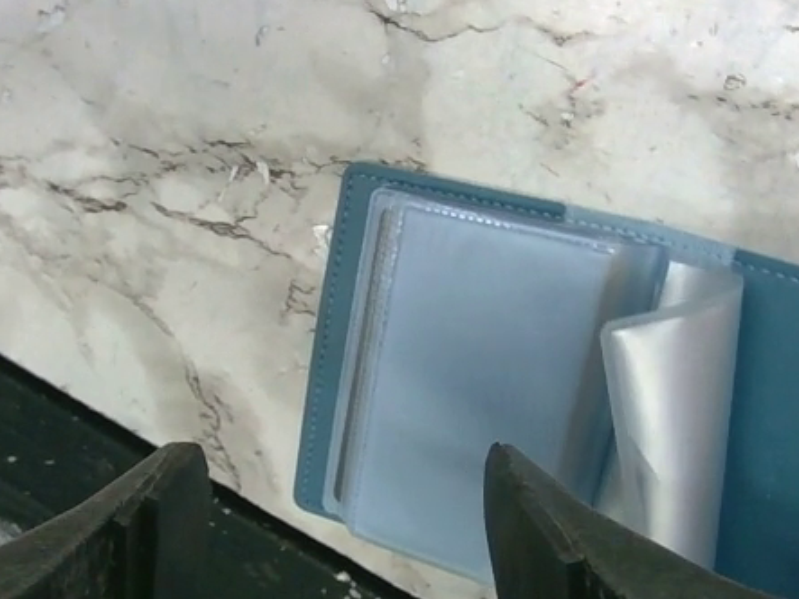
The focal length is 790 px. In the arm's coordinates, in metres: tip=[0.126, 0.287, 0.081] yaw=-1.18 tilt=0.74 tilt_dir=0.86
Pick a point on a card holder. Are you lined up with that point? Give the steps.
Card holder: at (502, 293)
Spot straight below the gripper: (438, 386)
Gap right in the image ≈ 0.016 m
Gap up in the image ≈ 0.025 m
Image right, in the arm's axes = (cos(yaw), sin(yaw)) = (cos(-1.18), sin(-1.18)) = (0.381, -0.925)
Image up, in the arm's axes = (-sin(yaw), cos(yaw)) = (0.925, 0.381)
Move = gap right × image right + gap up × image up = 0.016 × (0.381, -0.925) + 0.025 × (0.925, 0.381) = (0.029, -0.005) m
Target = tip + move = (0.126, 0.287) + (0.029, -0.005) = (0.155, 0.282) m
Distance to move = √(0.029² + (-0.005)²) = 0.029 m
Lined up (within 0.02 m)? 0.029 ≥ 0.02, so no
